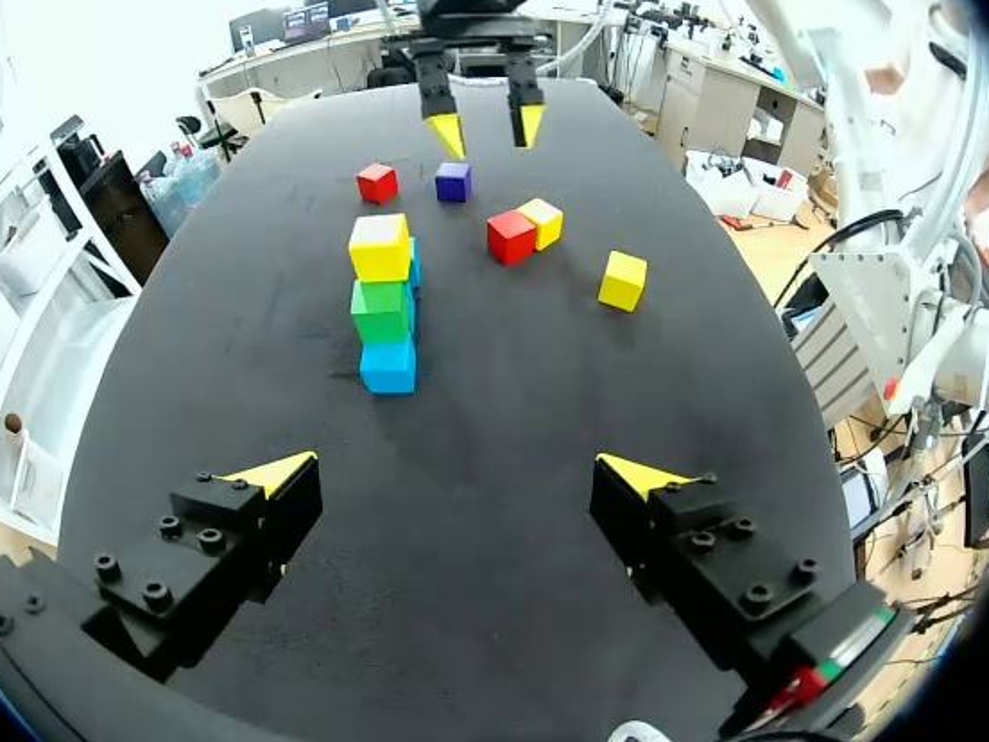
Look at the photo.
<question>Looking at the picture, what's the actual width of the green cube at (378, 305)? Give it in cm. Tell me briefly.</question>
<answer>My estimate is 3.3 centimeters.</answer>
<question>How far would I have to move to get from the small yellow cube at (541, 214) to the green cube at (378, 305) in a straight line? Give it in cm. Tell me briefly.</question>
<answer>Close to 17.4 centimeters.</answer>
<question>what is distance between the blue cube at (387, 362) and the purple cube at (455, 178)
Give it in cm. Tell me briefly.</question>
<answer>I get 21.6 centimeters.</answer>
<question>Given the green cube at (378, 305) and the small yellow cube at (541, 214), return the one closer to the camera. Tell me briefly.</question>
<answer>Going with the green cube.</answer>
<question>Planning a pinch grasp on the blue cube at (387, 362): how wide is it? Give it in cm. Tell me briefly.</question>
<answer>Around 3.3 centimeters across.</answer>
